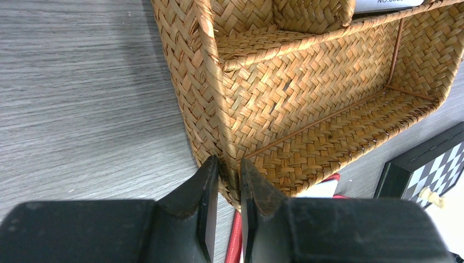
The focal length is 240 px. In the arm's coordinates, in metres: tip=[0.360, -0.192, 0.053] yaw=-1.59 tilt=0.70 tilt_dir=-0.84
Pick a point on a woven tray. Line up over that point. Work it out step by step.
Woven tray: pixel (297, 98)
Where the gripper would land: (201, 138)
Error right in the image ≈ 0.095 m
Error up in the image ≈ 0.019 m
Image right, in the arm's axes = (cos(yaw), sin(yaw)) = (cos(-1.59), sin(-1.59)) = (-0.019, -1.000)
Image up, in the arm's axes = (-sin(yaw), cos(yaw)) = (1.000, -0.019)
Move = error right × image right + error up × image up = 0.095 × (-0.019, -1.000) + 0.019 × (1.000, -0.019) = (0.017, -0.095) m
Goal = tip + move = (0.360, -0.192) + (0.017, -0.095) = (0.377, -0.287) m
Distance to move = √(0.017² + (-0.095)²) = 0.097 m
Already lined up (within 0.02 m)? 0.097 ≥ 0.02, so no
